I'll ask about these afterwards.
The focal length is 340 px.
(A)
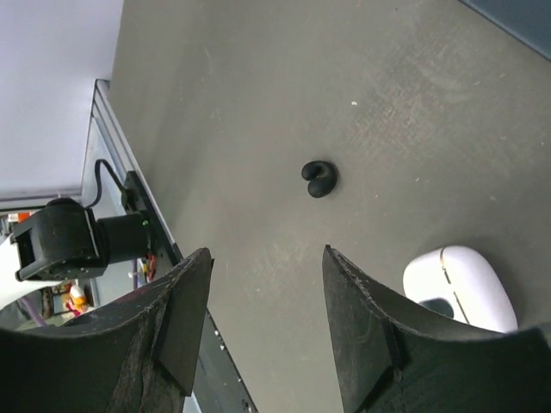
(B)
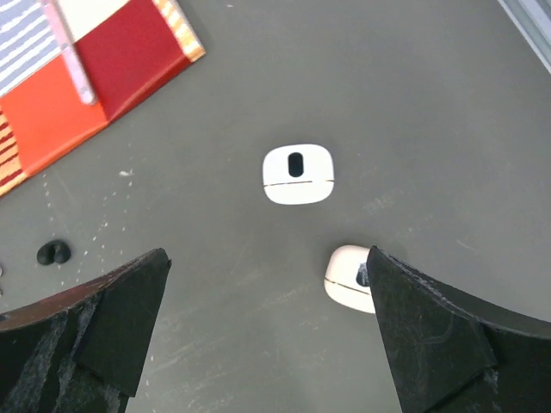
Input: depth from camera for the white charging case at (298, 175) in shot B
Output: 24.8 centimetres
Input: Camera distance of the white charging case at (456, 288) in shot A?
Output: 15.7 centimetres
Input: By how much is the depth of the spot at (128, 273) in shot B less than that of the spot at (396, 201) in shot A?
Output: 9.1 centimetres
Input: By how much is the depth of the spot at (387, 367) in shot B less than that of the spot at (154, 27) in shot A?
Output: 14.4 centimetres
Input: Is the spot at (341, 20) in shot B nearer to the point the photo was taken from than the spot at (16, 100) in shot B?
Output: yes
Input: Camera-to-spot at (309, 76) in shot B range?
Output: 27.2 centimetres
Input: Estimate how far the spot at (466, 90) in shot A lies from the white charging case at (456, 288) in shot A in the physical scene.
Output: 9.7 centimetres
